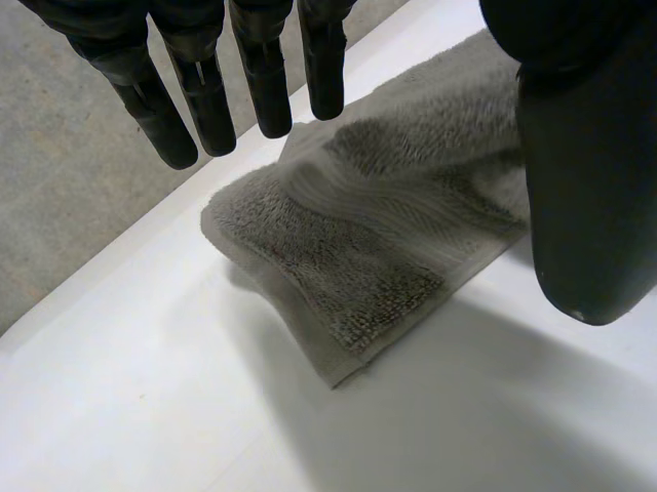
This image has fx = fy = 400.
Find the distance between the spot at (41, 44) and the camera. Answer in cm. About 51.3 cm
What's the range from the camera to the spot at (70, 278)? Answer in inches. About 23.1 in
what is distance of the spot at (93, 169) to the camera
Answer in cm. About 57.5 cm
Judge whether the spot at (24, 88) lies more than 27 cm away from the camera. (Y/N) Y
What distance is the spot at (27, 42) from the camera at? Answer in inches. About 19.9 in
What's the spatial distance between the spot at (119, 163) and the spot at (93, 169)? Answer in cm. About 3.5 cm
